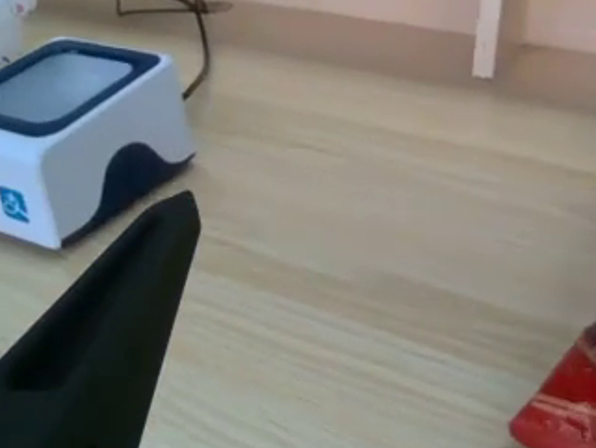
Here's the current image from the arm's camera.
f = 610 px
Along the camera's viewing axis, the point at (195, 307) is 29.0 centimetres out.
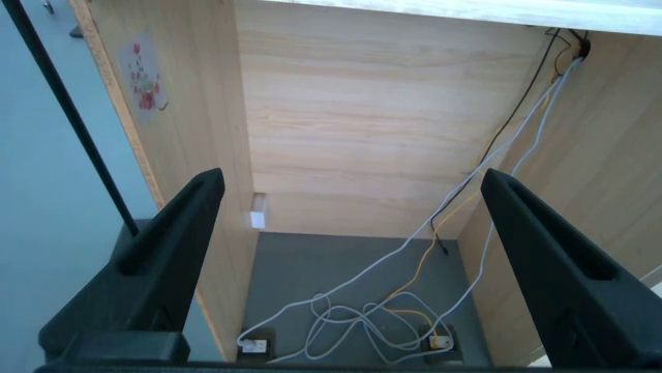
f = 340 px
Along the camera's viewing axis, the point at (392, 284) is 116.5 centimetres out.
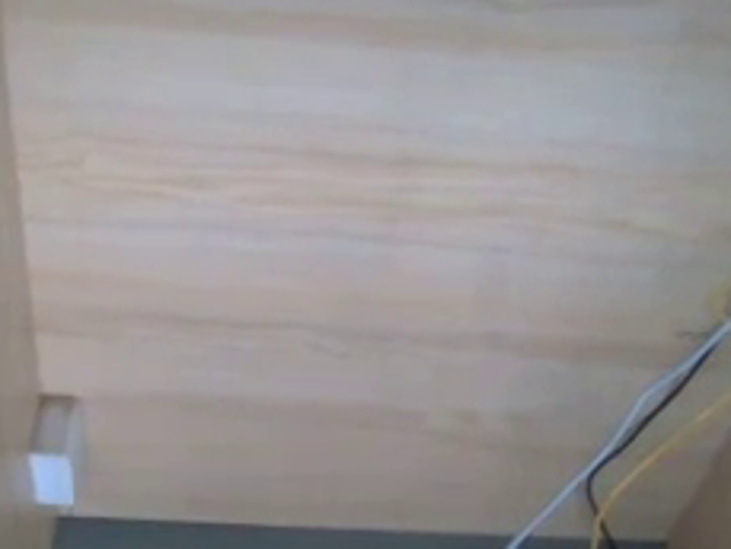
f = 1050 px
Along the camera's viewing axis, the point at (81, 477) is 109.9 centimetres out.
